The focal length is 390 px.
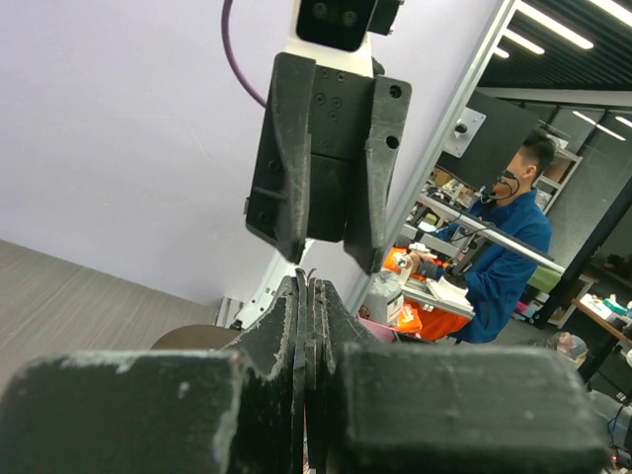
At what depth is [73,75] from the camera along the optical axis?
0.709 meters

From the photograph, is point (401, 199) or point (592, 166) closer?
point (401, 199)

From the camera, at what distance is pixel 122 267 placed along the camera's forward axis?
855 mm

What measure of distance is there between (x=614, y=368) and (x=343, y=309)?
405.0 centimetres

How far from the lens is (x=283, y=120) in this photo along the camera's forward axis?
0.651ft

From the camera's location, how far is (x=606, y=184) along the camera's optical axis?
4082 mm

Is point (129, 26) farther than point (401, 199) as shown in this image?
No

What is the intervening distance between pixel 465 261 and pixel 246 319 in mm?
1075

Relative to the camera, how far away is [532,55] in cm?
429.3

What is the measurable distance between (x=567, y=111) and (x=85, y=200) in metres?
5.587

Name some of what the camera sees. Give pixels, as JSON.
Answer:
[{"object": "keyring", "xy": [309, 281]}]

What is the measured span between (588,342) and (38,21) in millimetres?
4000

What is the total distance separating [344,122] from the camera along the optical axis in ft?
0.735

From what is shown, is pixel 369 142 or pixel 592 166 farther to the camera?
pixel 592 166

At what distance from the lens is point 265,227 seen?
217 mm

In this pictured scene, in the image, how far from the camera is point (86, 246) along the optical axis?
82.9cm

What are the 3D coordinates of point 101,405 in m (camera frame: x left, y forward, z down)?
(0.018, 0.031, 0.014)

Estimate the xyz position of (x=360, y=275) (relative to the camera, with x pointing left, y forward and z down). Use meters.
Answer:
(-0.103, 0.912, 0.084)
